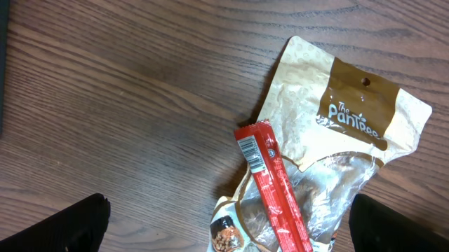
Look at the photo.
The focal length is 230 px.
The gripper's remaining advance to be level with the beige snack pouch is 105 millimetres.
The forward distance from the fingertips along the approach axis to the red stick pack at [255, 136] is 106 millimetres.
To grasp the red stick pack, the jaws have to slide right.
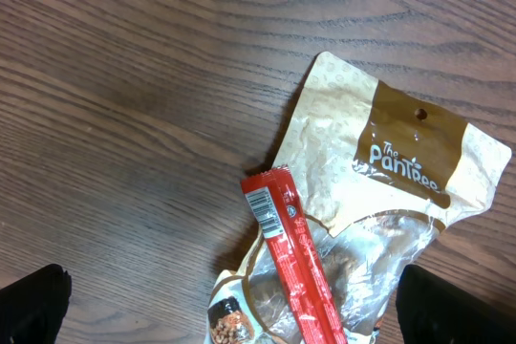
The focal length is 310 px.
The gripper's remaining advance to be level with the red snack stick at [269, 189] is 105 millimetres.
The forward distance from the fingertips along the approach axis to the beige snack pouch is 104 millimetres.
To grasp the red snack stick, the jaws have to slide right.
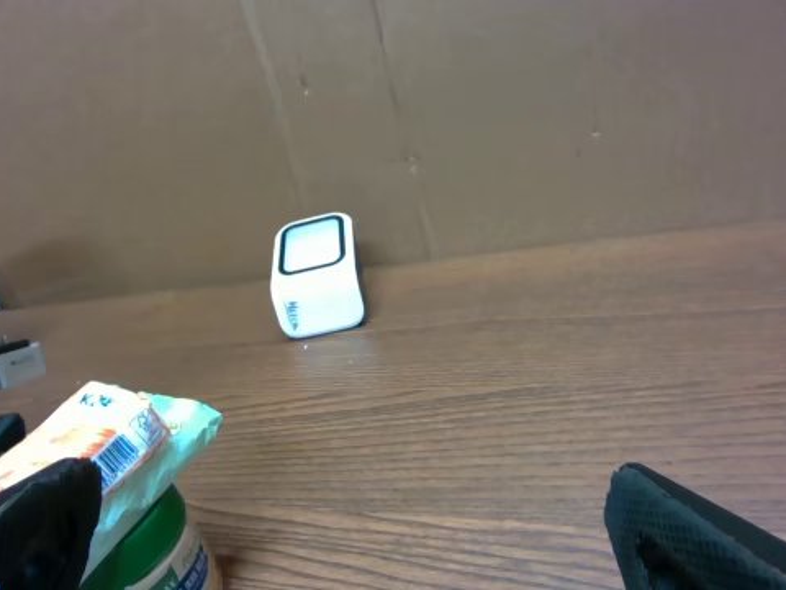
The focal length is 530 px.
The gripper's remaining advance to be level with the small white boxy scanner is 414 millimetres.
To grasp the small white boxy scanner, the jaws have to slide left.
